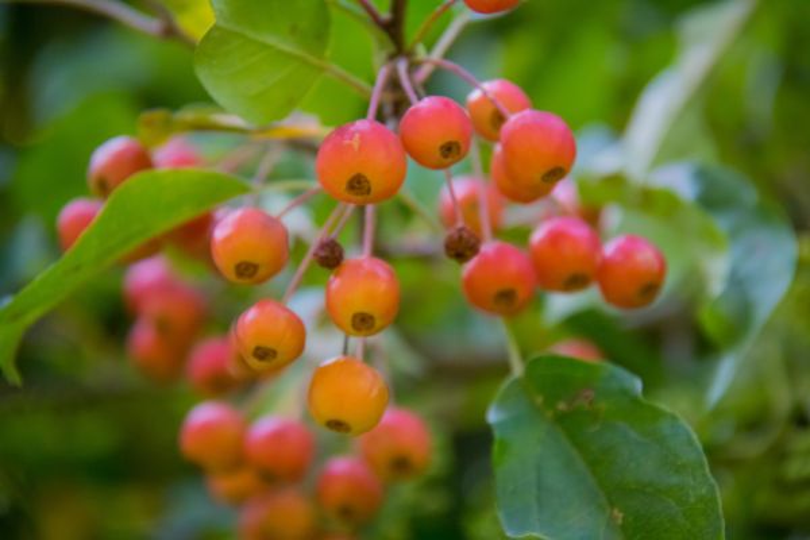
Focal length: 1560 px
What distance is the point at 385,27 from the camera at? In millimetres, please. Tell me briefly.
The point at 385,27 is at a depth of 197 millimeters.

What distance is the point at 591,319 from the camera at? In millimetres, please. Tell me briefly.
The point at 591,319 is at a depth of 250 millimeters.

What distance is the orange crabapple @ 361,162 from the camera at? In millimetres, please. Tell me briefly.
The orange crabapple @ 361,162 is at a depth of 178 millimeters.

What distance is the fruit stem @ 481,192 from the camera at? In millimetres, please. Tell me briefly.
The fruit stem @ 481,192 is at a depth of 202 millimeters.

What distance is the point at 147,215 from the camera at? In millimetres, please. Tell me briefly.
The point at 147,215 is at a depth of 198 millimeters.

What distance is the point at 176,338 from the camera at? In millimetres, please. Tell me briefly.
The point at 176,338 is at a depth of 267 millimeters.

